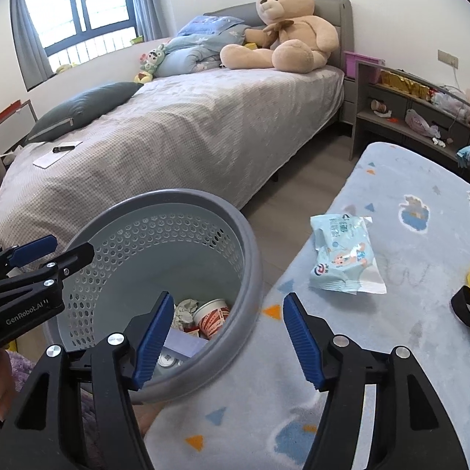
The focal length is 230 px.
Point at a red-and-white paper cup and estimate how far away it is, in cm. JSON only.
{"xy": [211, 315], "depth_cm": 36.9}
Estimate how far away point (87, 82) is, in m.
1.170
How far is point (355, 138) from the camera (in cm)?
102.0
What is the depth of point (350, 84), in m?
1.008
